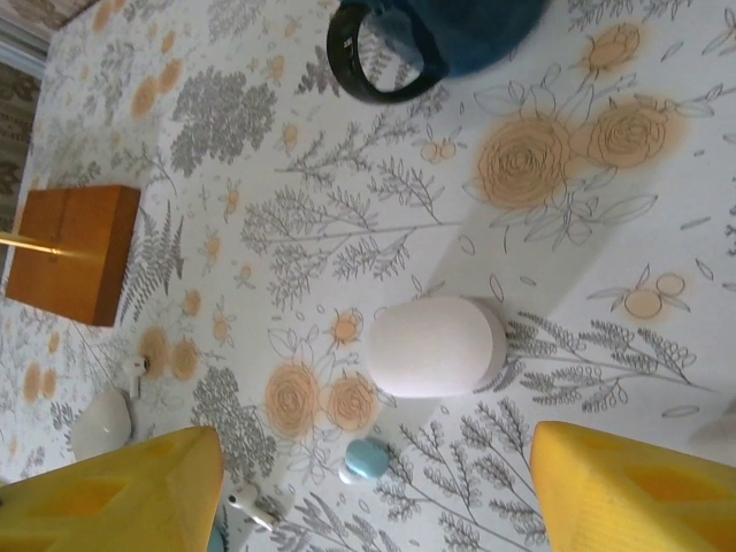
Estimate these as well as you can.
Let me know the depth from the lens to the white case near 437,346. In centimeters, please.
Approx. 17.9 cm.
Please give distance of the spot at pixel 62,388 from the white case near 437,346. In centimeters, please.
Approx. 39.6 cm.
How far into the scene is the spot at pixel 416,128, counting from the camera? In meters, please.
Approx. 0.234 m.
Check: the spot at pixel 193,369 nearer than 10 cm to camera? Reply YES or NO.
NO.
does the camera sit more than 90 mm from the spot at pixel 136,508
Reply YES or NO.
NO.
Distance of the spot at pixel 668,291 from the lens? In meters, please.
Approx. 0.161 m.
